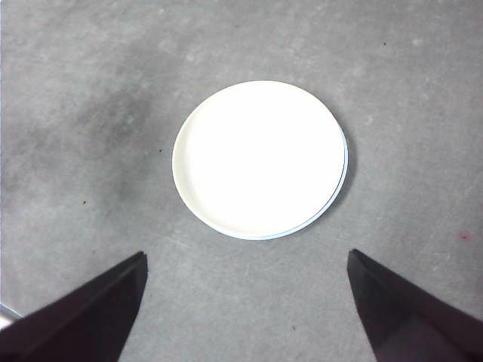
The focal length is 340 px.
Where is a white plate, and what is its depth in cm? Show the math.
Position in the image: (260, 150)
Endpoints: (188, 207), (330, 113)
Span in the image = √((330 - 188)² + (207 - 113)²) = 170 px
Physical span ≈ 20.2 cm
Depth = focal length · physical span / span in the image = 340 · 20.2 / 170 = 40.4 cm
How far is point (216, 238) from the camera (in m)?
0.399
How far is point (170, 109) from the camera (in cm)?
49.6
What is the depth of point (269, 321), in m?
0.347
